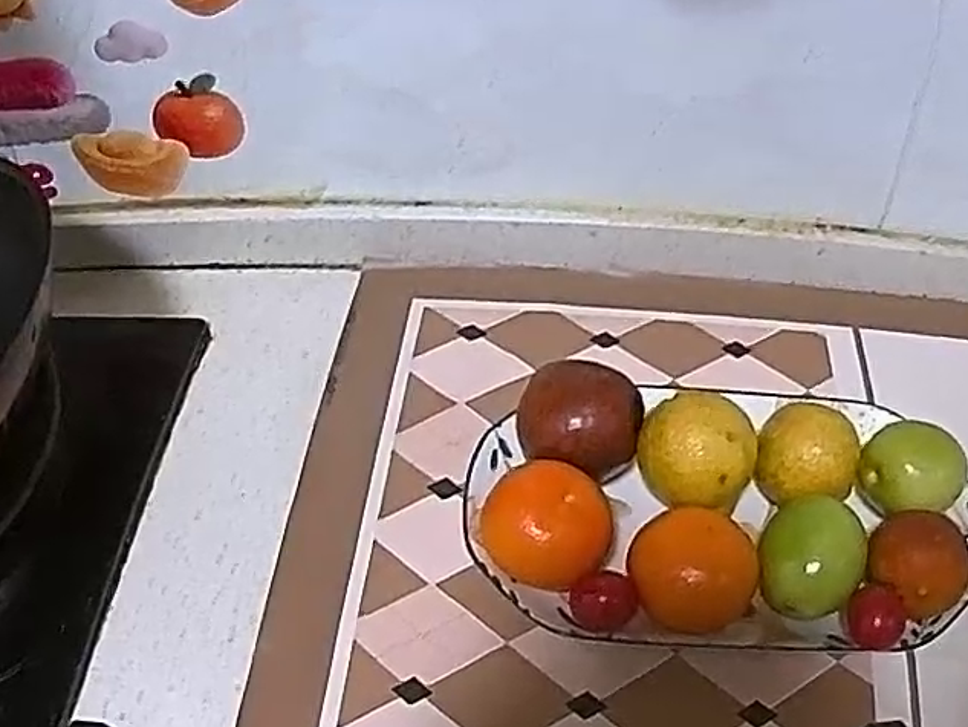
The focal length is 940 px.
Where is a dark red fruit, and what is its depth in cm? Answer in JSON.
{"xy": [580, 417], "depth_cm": 44.9}
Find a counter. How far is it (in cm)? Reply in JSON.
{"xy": [248, 406], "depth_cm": 54.9}
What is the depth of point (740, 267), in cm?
58.7
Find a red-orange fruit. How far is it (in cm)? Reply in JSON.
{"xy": [921, 567], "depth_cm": 40.0}
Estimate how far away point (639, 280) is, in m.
0.598
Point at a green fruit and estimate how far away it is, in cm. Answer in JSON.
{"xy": [913, 467], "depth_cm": 43.5}
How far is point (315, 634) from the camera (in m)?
0.456
